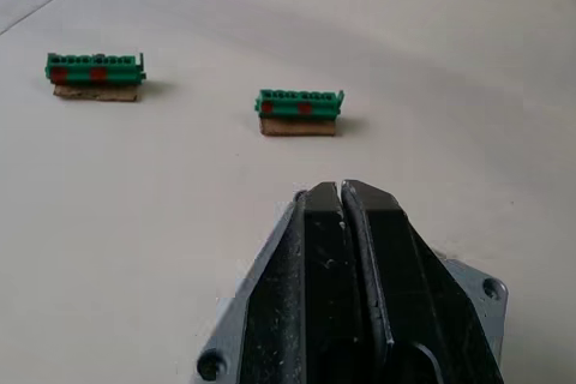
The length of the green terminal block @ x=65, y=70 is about 2in.
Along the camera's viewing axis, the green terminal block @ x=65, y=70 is 9in out.
